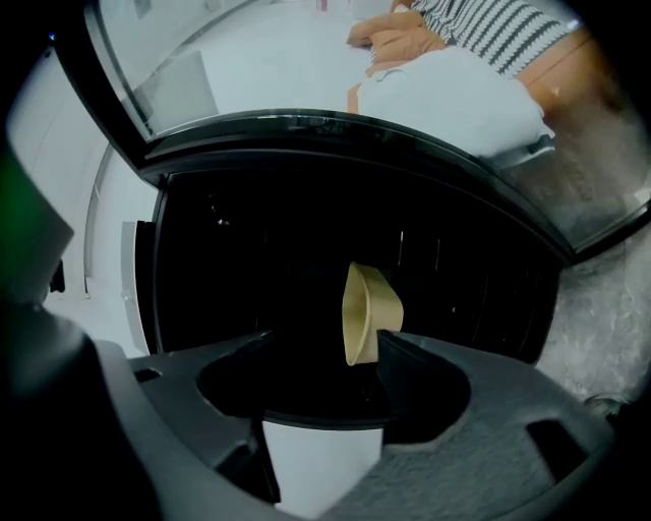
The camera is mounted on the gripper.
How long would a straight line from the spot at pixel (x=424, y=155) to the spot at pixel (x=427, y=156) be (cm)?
0.3 centimeters
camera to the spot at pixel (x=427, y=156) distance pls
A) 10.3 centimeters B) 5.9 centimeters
A
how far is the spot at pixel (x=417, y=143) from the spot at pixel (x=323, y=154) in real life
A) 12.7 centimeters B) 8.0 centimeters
B
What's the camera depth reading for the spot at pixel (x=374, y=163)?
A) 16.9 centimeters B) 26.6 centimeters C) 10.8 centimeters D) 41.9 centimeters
C
